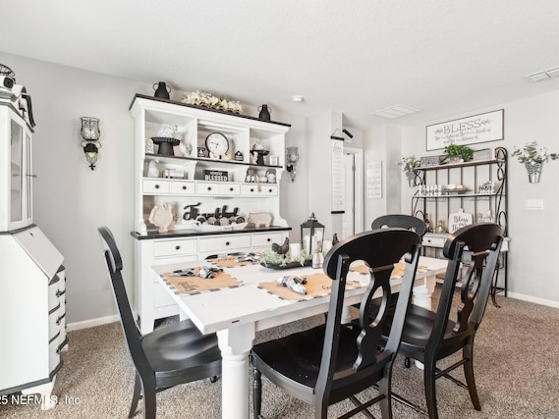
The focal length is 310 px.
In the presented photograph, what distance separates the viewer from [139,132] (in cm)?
292

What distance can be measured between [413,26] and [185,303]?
7.58 feet

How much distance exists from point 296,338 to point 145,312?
1742mm

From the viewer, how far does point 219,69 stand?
2.84 m

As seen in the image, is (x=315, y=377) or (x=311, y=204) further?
(x=311, y=204)

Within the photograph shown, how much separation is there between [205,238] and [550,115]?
399 centimetres

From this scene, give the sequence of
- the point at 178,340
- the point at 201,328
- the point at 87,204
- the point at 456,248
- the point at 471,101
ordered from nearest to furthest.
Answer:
the point at 201,328
the point at 456,248
the point at 178,340
the point at 87,204
the point at 471,101

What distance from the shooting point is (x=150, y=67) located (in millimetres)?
2801

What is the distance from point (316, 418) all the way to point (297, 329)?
5.45 feet

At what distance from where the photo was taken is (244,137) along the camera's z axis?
138 inches

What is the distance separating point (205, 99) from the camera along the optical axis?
3.16 metres

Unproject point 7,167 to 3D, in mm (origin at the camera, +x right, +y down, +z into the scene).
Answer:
(-1461, -227, 1681)

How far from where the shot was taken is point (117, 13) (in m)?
2.04

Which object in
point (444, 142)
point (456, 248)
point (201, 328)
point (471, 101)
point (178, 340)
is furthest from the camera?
point (444, 142)

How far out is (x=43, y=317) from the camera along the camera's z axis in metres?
1.75

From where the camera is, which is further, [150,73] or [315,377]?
[150,73]

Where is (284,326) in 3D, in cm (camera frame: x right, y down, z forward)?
(5, 107, 281)

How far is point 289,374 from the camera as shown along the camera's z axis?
1.24 meters

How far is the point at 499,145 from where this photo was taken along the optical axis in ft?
12.5

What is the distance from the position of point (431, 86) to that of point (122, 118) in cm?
320

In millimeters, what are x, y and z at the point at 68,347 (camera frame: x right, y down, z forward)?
(-1661, 1090, 2452)

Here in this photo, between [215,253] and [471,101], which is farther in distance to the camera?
[471,101]

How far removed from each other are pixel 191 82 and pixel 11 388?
108 inches
